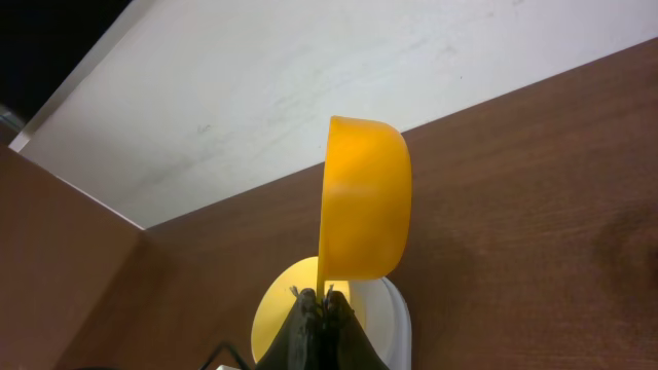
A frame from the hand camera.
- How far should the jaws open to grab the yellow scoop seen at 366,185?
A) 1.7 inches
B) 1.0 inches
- B) 1.0 inches
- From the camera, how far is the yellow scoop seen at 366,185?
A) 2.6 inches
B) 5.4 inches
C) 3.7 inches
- C) 3.7 inches
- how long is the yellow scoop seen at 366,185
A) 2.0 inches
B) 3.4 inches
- A) 2.0 inches
